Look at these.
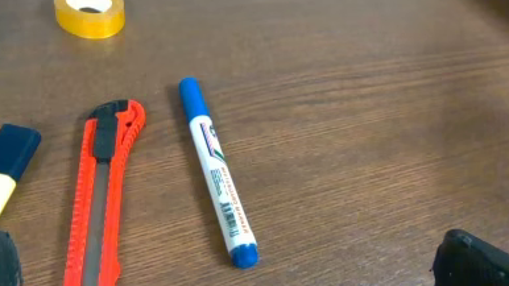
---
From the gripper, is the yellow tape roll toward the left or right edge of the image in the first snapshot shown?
left
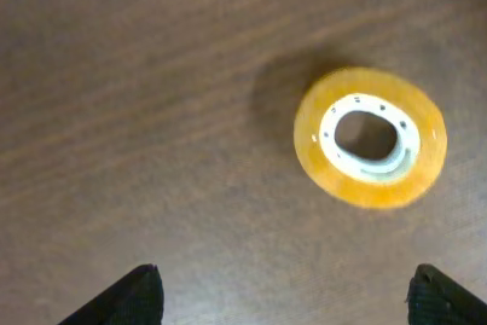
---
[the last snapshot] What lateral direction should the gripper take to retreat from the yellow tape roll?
left
